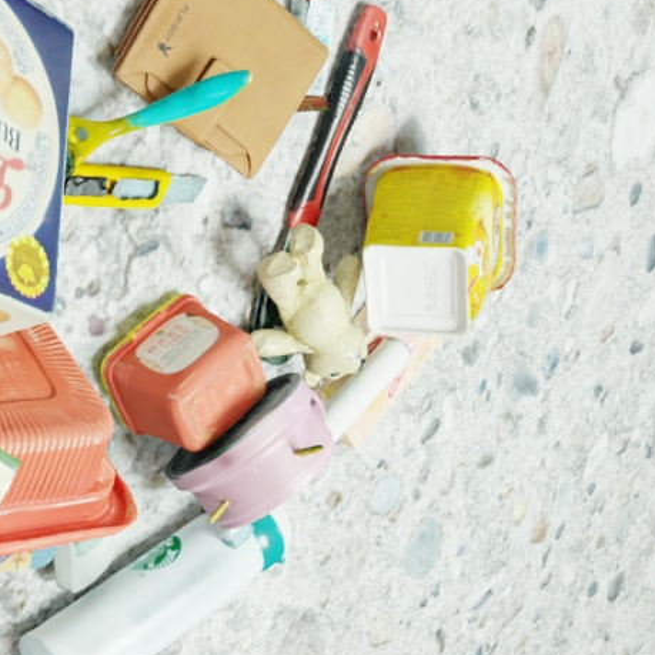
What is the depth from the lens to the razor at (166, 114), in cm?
79.2
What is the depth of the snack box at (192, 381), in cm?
88.9
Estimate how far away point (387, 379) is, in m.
1.07
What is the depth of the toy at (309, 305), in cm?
94.3
